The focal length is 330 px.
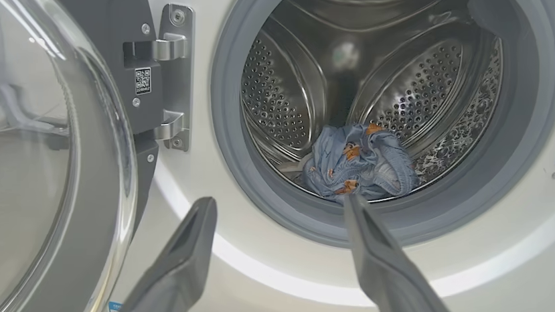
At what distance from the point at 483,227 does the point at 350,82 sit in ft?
0.952

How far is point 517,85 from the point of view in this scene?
0.274 metres

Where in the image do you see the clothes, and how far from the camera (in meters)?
(358,160), 0.399 meters

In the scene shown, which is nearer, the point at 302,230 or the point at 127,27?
the point at 127,27

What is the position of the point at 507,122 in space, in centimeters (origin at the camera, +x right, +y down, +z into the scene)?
(20.9, -3.1, 29.4)

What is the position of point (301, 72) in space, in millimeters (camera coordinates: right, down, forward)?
(39, -134, 520)

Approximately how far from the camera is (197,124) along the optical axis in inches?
11.25

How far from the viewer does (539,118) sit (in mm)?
264

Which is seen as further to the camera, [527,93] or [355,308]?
[355,308]

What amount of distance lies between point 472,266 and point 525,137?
0.494ft

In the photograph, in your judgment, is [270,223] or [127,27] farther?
[270,223]

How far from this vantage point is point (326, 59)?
0.505 meters

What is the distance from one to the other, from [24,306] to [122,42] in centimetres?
16.0

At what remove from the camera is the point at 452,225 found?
325 millimetres

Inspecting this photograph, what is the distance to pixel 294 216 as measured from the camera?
326mm

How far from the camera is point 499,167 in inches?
11.57

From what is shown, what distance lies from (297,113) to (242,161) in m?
0.283

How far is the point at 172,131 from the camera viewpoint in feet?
0.877
